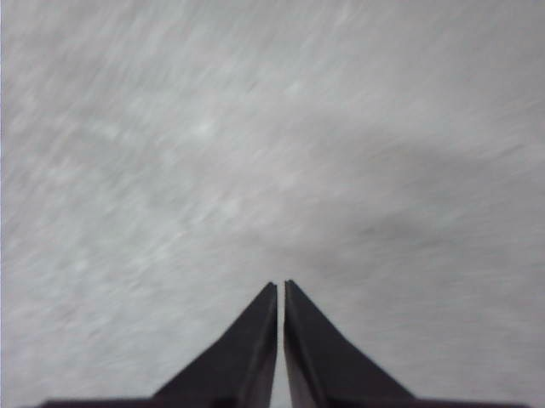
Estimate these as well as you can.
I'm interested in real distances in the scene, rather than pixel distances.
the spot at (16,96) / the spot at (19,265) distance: 18 centimetres
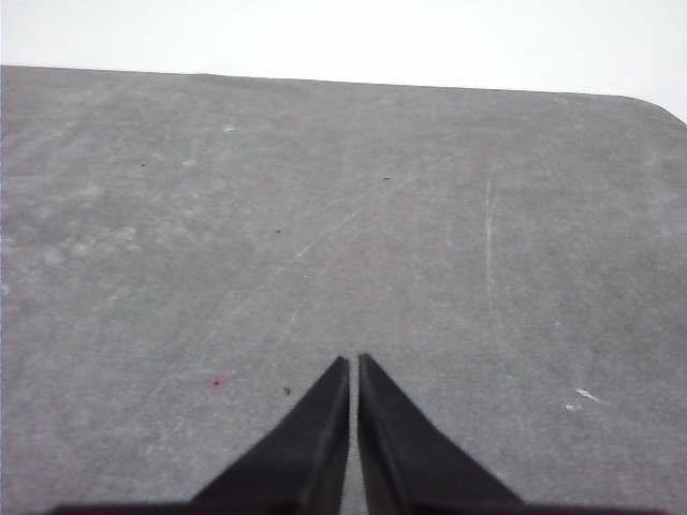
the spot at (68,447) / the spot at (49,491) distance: 2 centimetres
